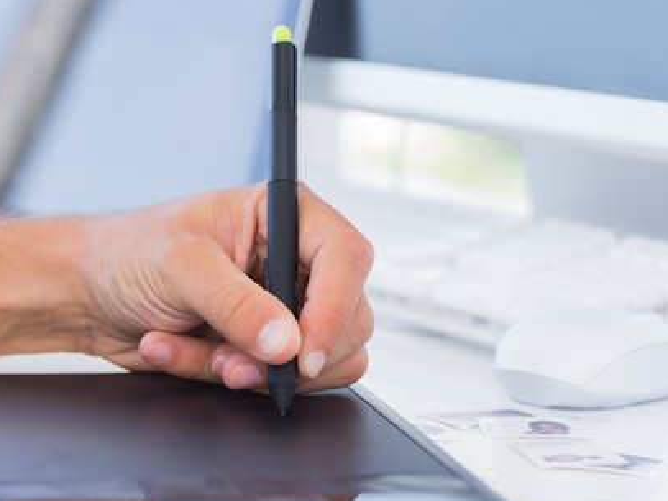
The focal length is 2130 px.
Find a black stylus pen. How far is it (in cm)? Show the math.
Location: (283, 201)
Endpoints: (283, 27), (283, 411)
Size in pixels = 411 − 27 = 384 px
Real size ≈ 17.1 cm
Depth = focal length × real size ÷ size in pixels = 2130 × 17.1 ÷ 384 = 94.9 cm
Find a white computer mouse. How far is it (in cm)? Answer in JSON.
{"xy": [599, 360], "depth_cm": 98.5}
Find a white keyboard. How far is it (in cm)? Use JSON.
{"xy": [517, 268], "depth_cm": 117.9}
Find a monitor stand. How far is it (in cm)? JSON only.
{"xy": [611, 191], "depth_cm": 134.1}
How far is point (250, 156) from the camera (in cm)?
133.4
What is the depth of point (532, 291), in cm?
113.3
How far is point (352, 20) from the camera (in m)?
1.303
